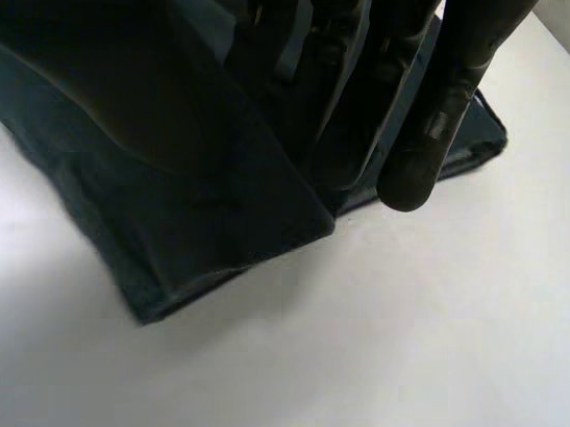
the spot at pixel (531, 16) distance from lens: 601 mm.
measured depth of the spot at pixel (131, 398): 158 mm.
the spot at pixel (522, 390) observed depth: 244 mm.
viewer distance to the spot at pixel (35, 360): 151 mm.
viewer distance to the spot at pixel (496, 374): 240 mm.
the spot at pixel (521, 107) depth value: 416 mm.
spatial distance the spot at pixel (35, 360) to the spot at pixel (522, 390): 254 mm.
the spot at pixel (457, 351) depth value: 234 mm.
